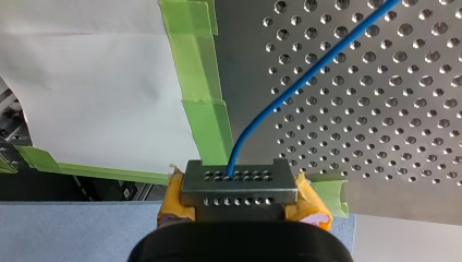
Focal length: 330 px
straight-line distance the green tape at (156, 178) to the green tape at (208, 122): 15.0 centimetres.
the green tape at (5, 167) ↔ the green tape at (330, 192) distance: 51.1 centimetres.
